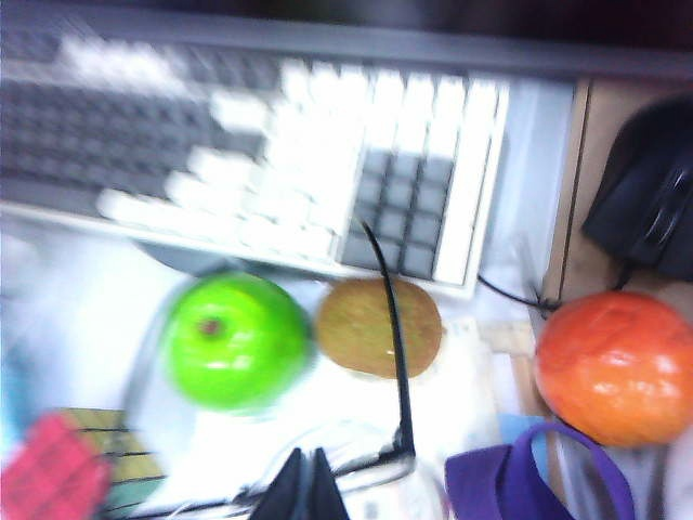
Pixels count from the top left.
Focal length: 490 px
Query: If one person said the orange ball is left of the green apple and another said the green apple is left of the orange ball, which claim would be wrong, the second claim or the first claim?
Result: the first claim
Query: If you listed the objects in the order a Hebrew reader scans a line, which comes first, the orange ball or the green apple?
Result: the orange ball
